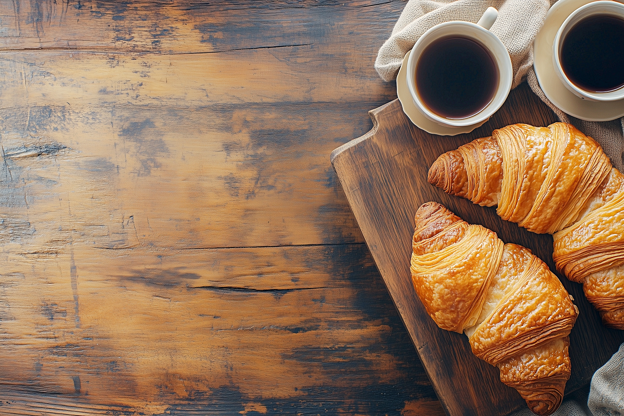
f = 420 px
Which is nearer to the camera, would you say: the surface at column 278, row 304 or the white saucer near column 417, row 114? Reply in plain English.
The white saucer near column 417, row 114 is nearer.

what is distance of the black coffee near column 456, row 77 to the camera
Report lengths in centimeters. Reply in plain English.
Estimated at 34.5 centimetres.

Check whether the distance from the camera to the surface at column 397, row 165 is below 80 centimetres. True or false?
true

